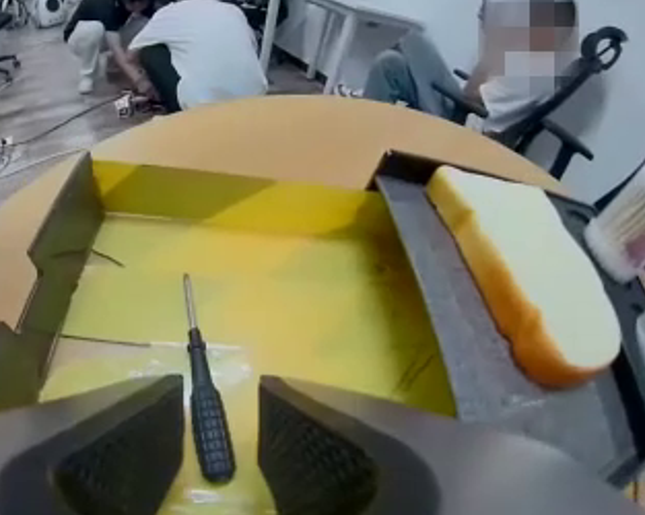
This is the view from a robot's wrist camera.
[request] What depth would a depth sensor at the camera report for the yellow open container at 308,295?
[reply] roughly 204 mm
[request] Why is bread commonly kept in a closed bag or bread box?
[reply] It is kept enclosed so that it does not dry out quickly.
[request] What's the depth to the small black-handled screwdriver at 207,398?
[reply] roughly 135 mm
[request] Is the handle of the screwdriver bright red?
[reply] No, the handle of the screwdriver is black.
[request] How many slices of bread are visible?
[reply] One slice
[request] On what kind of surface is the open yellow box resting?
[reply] A light wood-coloured table
